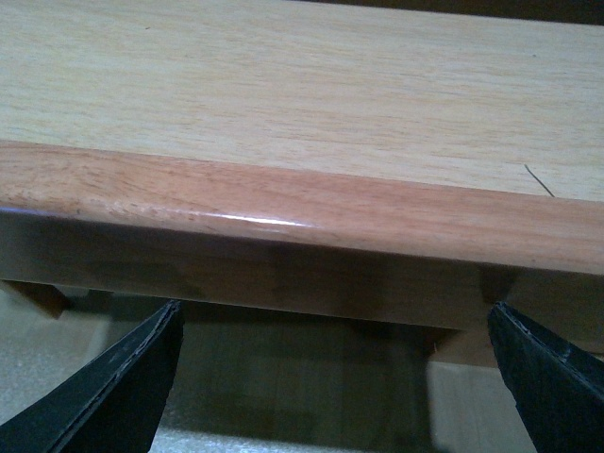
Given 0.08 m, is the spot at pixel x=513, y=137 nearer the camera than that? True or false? false
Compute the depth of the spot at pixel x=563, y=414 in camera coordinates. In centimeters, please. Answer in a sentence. The distance from the camera to the spot at pixel x=563, y=414 is 7.6 cm.
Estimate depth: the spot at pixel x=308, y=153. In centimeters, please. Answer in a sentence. From the lens, the spot at pixel x=308, y=153 is about 13.1 cm away.
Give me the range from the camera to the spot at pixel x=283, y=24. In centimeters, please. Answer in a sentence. Measured from the camera, the spot at pixel x=283, y=24 is 19.4 cm away.
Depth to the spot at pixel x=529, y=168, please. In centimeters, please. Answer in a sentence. Measured from the camera, the spot at pixel x=529, y=168 is 13.1 cm away.
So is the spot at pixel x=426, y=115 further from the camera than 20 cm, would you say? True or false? false
